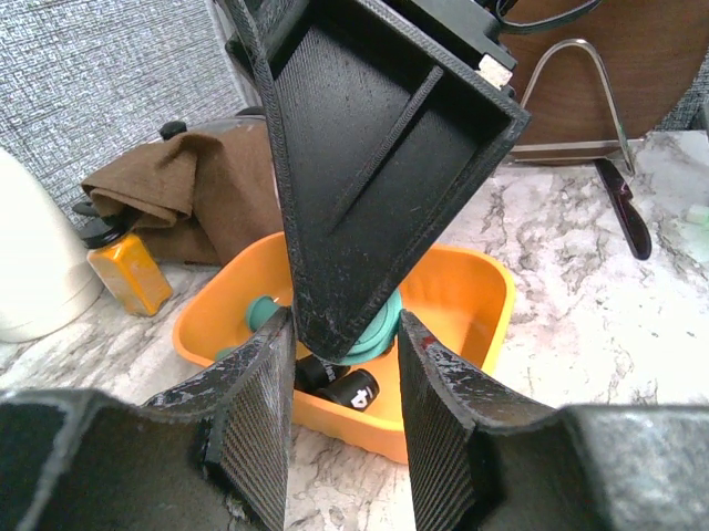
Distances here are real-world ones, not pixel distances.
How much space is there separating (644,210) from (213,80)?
2.426 feet

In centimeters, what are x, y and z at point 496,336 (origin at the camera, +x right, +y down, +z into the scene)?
(8.7, 4.3, 26.4)

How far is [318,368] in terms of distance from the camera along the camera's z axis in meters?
0.32

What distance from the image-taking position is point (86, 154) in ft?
2.09

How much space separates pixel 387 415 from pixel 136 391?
23.1 cm

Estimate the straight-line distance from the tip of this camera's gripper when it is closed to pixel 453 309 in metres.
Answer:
0.24

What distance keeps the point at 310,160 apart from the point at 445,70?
0.04 meters

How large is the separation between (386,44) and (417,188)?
0.04 m

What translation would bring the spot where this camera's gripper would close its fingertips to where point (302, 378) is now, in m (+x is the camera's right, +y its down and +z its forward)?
(-0.031, 0.063, 0.164)

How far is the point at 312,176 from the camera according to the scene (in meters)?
0.12

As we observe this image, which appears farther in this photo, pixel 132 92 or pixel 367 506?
pixel 132 92

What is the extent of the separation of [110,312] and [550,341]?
1.498 feet

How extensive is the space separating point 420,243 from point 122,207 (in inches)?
16.81

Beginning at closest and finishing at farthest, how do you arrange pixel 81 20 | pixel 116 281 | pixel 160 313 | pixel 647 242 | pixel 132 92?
pixel 647 242, pixel 116 281, pixel 160 313, pixel 81 20, pixel 132 92

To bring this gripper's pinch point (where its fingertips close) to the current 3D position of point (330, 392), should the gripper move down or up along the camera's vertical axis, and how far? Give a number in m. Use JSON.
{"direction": "down", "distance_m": 0.067}

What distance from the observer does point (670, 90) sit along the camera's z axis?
45.1cm

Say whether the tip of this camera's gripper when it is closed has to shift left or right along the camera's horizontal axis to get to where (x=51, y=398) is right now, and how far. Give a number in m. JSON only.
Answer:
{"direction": "left", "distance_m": 0.019}

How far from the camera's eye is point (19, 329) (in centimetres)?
46.5

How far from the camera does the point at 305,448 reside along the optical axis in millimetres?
306

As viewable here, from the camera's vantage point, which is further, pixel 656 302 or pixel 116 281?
pixel 116 281

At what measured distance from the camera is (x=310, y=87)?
0.367 ft

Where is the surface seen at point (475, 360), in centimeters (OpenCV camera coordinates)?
(9.2, 7.1, 32.9)

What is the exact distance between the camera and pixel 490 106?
0.10m

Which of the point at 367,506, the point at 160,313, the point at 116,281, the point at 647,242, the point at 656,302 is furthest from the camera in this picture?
the point at 160,313

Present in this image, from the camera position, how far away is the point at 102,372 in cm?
41.4

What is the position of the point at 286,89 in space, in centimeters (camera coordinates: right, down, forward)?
(-1.8, -4.6, 11.2)

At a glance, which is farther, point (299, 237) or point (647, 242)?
point (647, 242)
